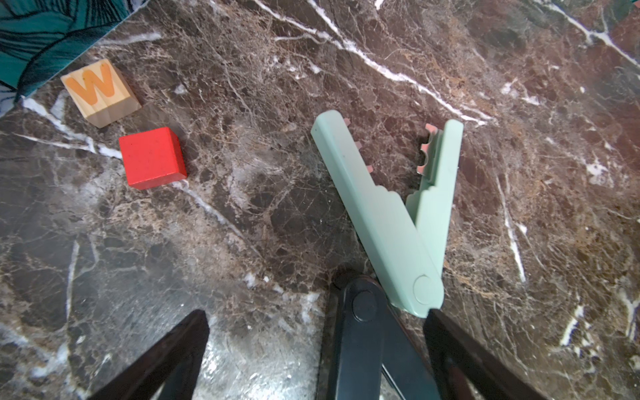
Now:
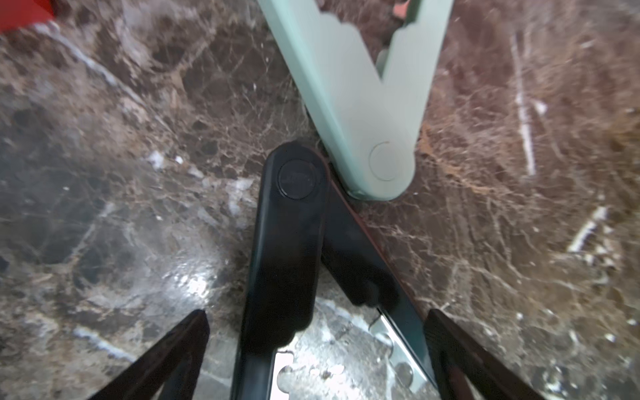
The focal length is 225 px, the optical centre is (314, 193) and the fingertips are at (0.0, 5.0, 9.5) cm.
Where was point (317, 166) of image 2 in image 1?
[378, 295]
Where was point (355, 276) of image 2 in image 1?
[406, 379]
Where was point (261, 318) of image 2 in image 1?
out of view
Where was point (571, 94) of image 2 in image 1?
[543, 218]
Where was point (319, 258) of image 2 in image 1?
[381, 367]
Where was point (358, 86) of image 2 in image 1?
[402, 235]
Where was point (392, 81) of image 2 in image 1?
[423, 229]
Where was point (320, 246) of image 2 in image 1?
[381, 357]
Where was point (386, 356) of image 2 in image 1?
out of view
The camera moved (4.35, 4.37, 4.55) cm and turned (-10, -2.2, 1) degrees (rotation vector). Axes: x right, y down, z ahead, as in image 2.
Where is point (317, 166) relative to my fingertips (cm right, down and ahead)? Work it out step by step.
Same point in image 1: (378, 295)
Lens distortion: small, but non-square pixels can throw off triangulation
Depth by eye ≈ 9.7 cm
Right of the camera = (x - centre x) * depth / focal length = (317 - 314) * 9.7 / 225 = 0.1 cm
Down from the camera = (y - centre y) * depth / focal length = (166 - 193) * 9.7 / 225 = -1.2 cm
From the fingertips = (right, down, depth) - fingertips = (0.1, -1.2, 9.7) - (0.0, 5.0, 9.5) = (0.1, -6.2, 0.2) cm
Is that point where the fingertips would close? no
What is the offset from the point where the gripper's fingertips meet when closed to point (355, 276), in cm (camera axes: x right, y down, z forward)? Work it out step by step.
Same point in image 1: (406, 379)
Lens distortion: small
Corrected for the turn = (406, 379) rotated by (10, 2.2, -1) degrees = (408, 321)
Disparity in x = 408 - 355 = 53 px
Pixels from centre = 408 - 314 = 94 px
Depth = (focal length * move right - pixels from centre * move ahead) / disparity = (225 * 4.35 - 94 * 4.55) / 53 = (978.75 - 427.7) / 53 = 551.05 / 53 = 10.4 cm
Right of the camera ≈ 1.9 cm
Down from the camera ≈ 3.6 cm
From the fingertips = (right, down, depth) - fingertips = (1.9, 3.6, 10.4) - (0.0, 5.0, 9.5) = (1.9, -1.4, 0.9) cm
Is that point where the fingertips would close? maybe
